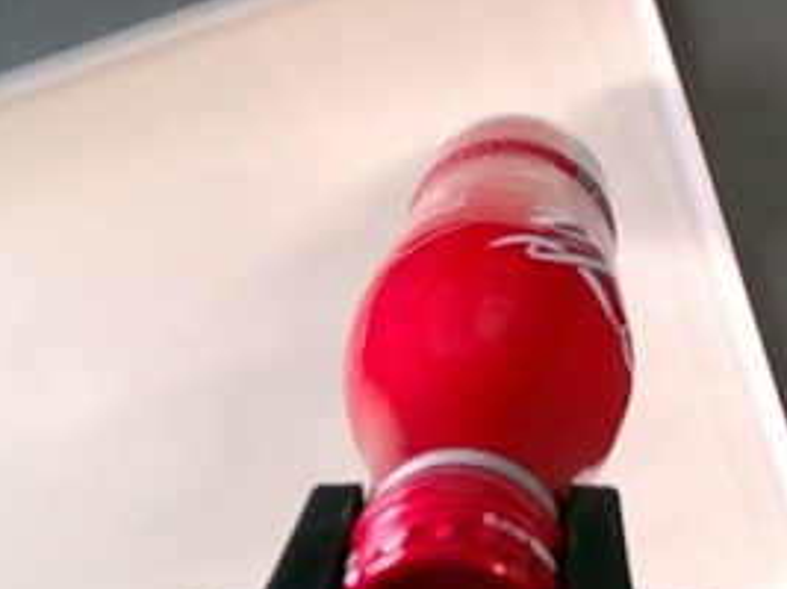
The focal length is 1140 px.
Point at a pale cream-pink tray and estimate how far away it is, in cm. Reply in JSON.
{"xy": [39, 337], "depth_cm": 39.9}
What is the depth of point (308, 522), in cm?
13.9
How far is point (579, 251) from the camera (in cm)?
19.6
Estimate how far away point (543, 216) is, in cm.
20.3
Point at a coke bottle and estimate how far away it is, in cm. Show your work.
Position in the image: (484, 348)
Endpoints: (353, 428), (618, 435)
Span in pixels = sqrt((618 - 353)**2 + (435 - 428)**2) = 265 px
True span ~ 4.2 cm
Depth = focal length * true span / span in pixels = 1140 * 4.2 / 265 = 18.1 cm
